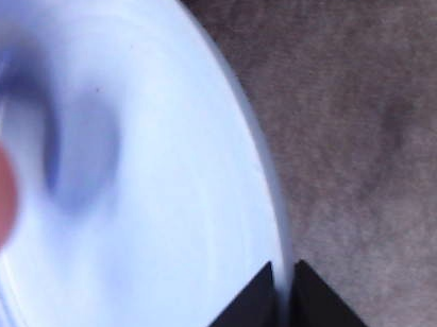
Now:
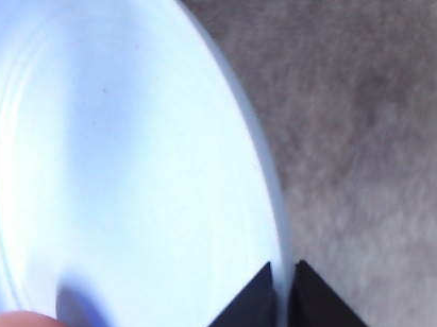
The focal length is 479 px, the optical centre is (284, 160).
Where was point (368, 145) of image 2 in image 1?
[394, 165]
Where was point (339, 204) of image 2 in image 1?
[365, 217]
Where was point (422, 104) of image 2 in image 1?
out of view
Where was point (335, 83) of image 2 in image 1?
[366, 108]
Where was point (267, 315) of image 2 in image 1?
on the gripper
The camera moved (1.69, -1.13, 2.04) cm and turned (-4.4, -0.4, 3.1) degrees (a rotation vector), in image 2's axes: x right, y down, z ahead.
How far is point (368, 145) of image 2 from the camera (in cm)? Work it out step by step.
Match in image 1: (394, 165)
Lens distortion: small
Corrected for the turn = (394, 165) rotated by (4.4, 0.4, -3.1) degrees = (397, 122)
Parallax in x = 397 - 368 = 29 px
Pixels from centre = 397 - 284 = 113 px
Depth = (focal length × move right - pixels from centre × move ahead) / parallax = (479 × 1.69 - 113 × 2.04) / 29 = (809.51 - 230.52) / 29 = 578.99 / 29 = 20.0 cm
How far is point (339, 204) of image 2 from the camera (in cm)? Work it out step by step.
Match in image 1: (365, 217)
Lens distortion: small
Corrected for the turn = (365, 217) rotated by (4.4, 0.4, -3.1) degrees = (370, 176)
Parallax in x = 370 - 339 = 31 px
Pixels from centre = 370 - 284 = 86 px
Depth = (focal length × move right - pixels from centre × move ahead) / parallax = (479 × 1.69 - 86 × 2.04) / 31 = (809.51 - 175.44) / 31 = 634.07 / 31 = 20.5 cm
